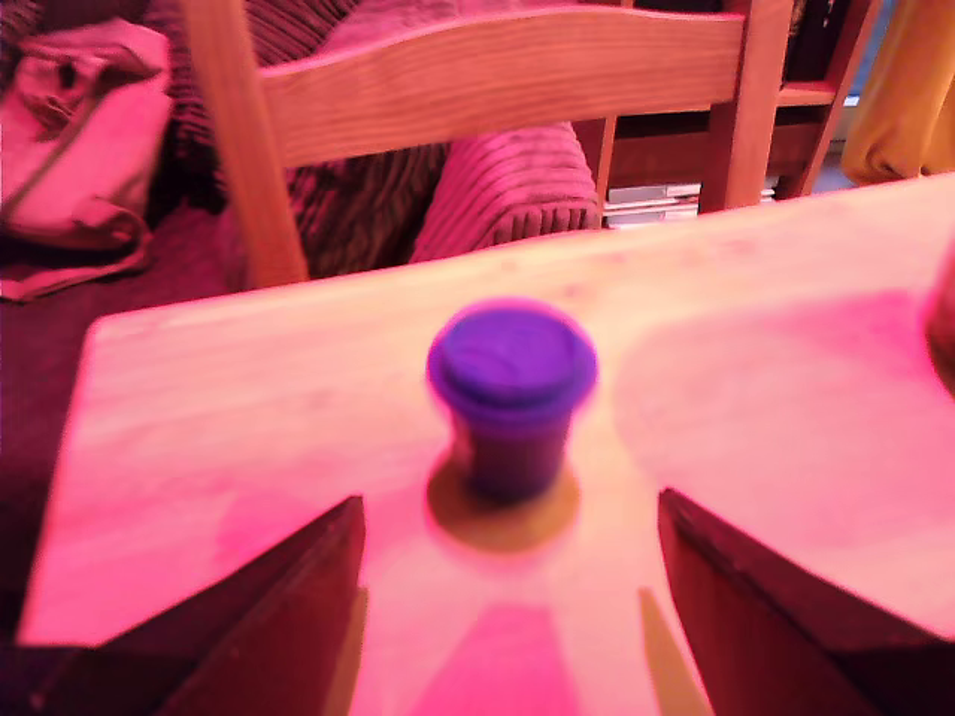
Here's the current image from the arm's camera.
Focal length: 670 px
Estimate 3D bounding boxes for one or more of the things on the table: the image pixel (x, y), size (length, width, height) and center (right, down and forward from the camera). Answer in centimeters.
purple lidded cup: [512, 376]; [3.2, 2.7, 4.6]; [0.7, 1.5, 15.0] cm

